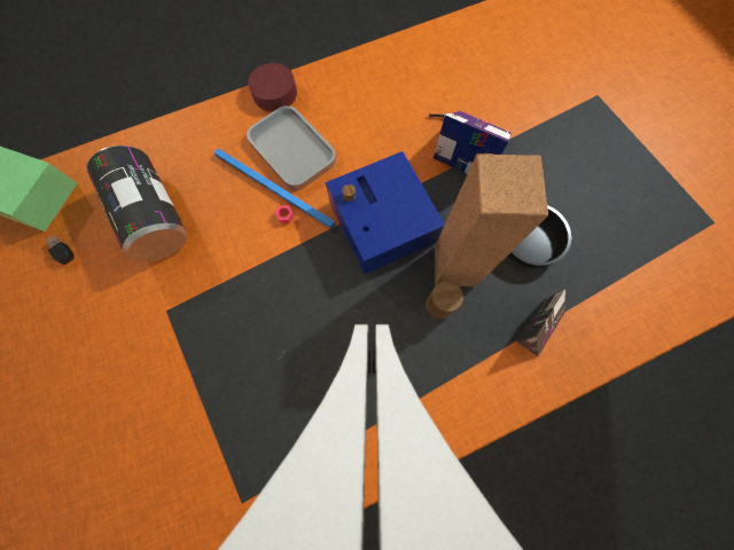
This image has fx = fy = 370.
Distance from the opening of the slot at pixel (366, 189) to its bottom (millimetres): 8 mm
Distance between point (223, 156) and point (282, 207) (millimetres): 110 mm
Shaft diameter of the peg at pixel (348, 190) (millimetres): 14 mm
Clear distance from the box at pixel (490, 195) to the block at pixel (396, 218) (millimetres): 4 mm
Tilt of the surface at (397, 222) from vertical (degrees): 90 degrees
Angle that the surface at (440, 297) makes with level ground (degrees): 1 degree
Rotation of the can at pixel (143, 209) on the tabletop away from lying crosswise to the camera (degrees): 58 degrees
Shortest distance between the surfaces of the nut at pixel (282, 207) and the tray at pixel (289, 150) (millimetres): 27 mm
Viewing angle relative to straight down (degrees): 17 degrees
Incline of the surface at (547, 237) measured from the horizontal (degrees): 0 degrees
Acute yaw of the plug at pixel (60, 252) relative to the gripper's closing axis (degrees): 47 degrees
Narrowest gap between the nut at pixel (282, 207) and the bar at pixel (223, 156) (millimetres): 6 mm
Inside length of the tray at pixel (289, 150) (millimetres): 103 mm
